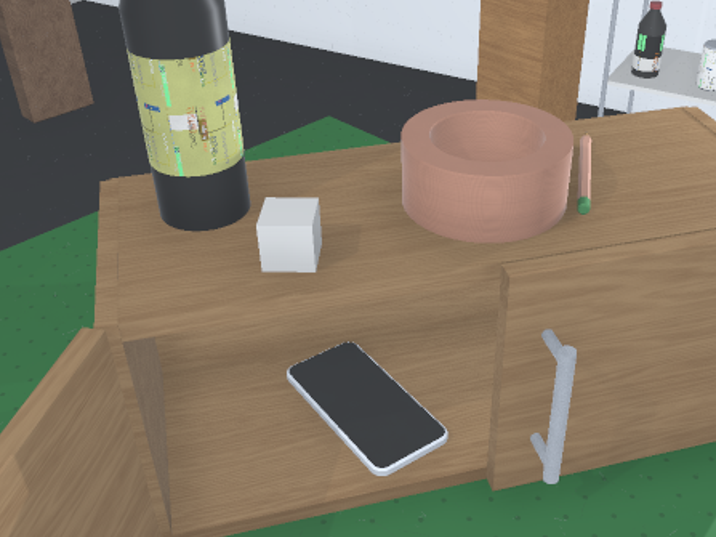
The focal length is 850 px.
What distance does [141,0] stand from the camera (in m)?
0.480

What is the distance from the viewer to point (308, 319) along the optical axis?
2.382 ft

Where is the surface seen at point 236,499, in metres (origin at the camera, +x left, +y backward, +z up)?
(0.086, -0.608, -0.164)

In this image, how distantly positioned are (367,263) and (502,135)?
0.488 feet

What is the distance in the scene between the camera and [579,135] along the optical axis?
2.151 ft

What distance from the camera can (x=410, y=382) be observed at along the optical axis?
700 mm

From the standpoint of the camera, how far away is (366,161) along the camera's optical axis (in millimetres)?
631

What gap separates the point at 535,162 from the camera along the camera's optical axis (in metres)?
0.519

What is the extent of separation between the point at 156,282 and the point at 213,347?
215 mm

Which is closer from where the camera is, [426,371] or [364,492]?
[364,492]

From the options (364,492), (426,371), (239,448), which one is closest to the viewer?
(364,492)

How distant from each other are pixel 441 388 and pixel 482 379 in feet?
0.121

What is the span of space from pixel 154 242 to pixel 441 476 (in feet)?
0.858

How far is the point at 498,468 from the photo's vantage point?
1.973 feet

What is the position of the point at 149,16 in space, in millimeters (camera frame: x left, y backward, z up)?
(115, -480, 139)

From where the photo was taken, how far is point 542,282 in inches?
20.20
